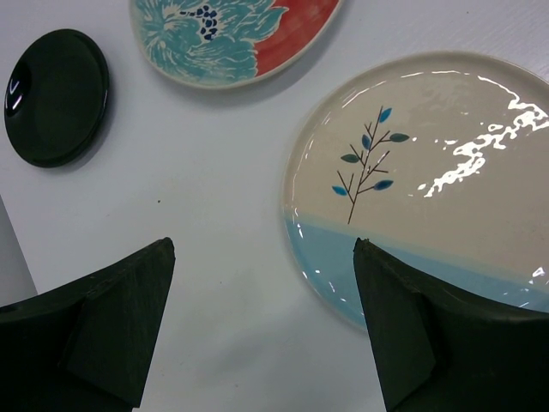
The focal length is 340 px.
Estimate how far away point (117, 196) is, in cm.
33.9
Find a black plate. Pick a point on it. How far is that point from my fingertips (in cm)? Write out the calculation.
Where the fingertips would meet: pixel (262, 248), depth ≈ 14.9 cm
Black plate: pixel (57, 85), depth ≈ 36.5 cm
Forward = object depth - fingertip depth = 36.5 - 14.9 = 21.6 cm
Right of the fingertips ≈ -23.5 cm
Down from the fingertips ≈ -15.1 cm
Straight-line distance = sqrt(forward^2 + right^2 + down^2) = sqrt(21.6^2 + (-23.5)^2 + (-15.1)^2) = 35.3 cm
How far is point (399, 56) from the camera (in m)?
0.258
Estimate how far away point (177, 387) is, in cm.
30.1
